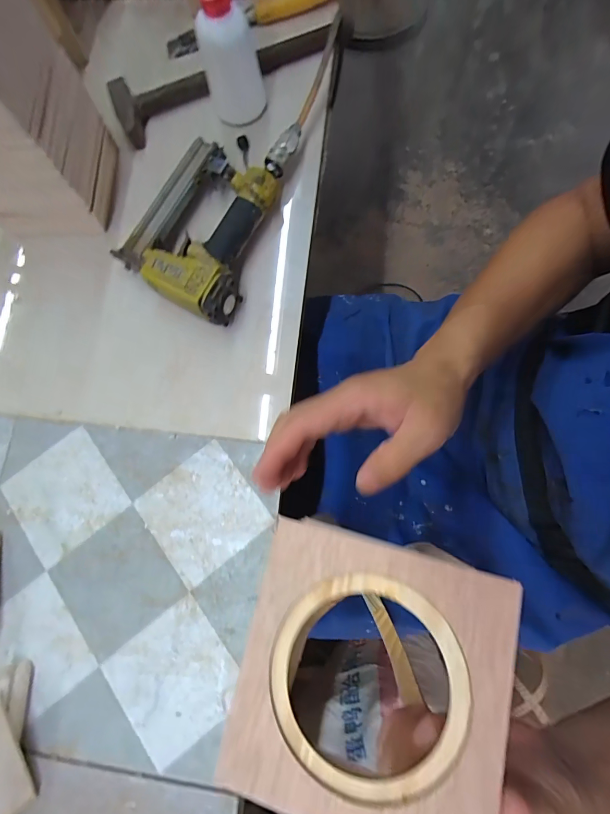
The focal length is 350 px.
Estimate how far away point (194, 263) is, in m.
0.37
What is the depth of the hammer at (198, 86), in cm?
45.9
